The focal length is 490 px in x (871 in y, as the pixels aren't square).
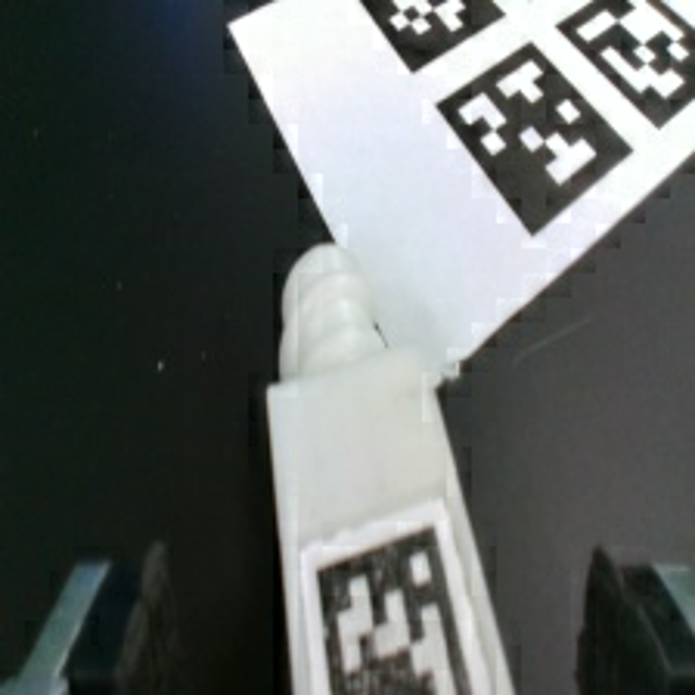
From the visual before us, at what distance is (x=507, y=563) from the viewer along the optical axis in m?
0.110

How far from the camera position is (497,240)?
0.150m

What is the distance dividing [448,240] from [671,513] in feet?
0.230

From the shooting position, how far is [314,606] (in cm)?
7.5

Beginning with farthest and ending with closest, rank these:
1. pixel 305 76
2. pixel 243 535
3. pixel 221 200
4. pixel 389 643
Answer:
1. pixel 305 76
2. pixel 221 200
3. pixel 243 535
4. pixel 389 643

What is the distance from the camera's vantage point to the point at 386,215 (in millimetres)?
155

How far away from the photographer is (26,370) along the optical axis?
0.133 meters

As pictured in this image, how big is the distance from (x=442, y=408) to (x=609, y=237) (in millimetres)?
66

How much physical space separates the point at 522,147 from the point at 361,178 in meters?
0.056

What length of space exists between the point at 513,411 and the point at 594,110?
87mm

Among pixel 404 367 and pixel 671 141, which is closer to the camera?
pixel 404 367

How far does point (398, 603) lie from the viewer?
75mm

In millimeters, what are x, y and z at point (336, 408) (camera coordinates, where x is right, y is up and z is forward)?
(-3, -7, 89)

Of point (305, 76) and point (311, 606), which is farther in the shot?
point (305, 76)

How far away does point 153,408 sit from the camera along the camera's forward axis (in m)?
0.128

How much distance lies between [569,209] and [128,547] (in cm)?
13.6

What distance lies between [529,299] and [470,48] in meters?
0.077

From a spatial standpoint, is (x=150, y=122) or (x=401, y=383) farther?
(x=150, y=122)

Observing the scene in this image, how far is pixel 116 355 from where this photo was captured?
0.135 metres

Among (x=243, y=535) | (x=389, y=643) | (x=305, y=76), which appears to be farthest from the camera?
(x=305, y=76)

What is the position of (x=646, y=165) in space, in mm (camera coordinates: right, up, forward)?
(97, 33, 162)

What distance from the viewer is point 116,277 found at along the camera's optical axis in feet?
0.480

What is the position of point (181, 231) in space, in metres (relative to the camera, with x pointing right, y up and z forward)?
(-0.054, 0.020, 0.154)
